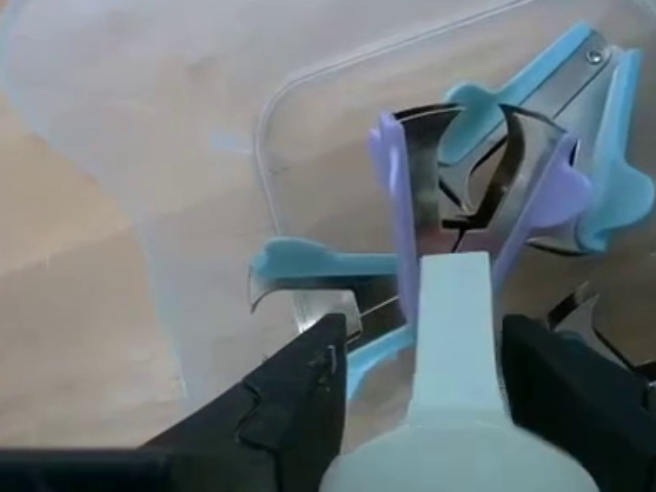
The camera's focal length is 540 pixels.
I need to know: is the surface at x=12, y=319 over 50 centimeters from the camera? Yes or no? no
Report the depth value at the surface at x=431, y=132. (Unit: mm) That's 123 millimeters.
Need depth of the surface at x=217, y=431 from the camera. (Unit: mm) That's 63 millimeters.
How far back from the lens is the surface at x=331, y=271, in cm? Depth: 14.1 centimeters.
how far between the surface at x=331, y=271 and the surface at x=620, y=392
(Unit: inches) Roughly 3.3 inches.
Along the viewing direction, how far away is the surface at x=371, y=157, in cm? The camera is 16.4 centimeters from the surface at x=371, y=157.
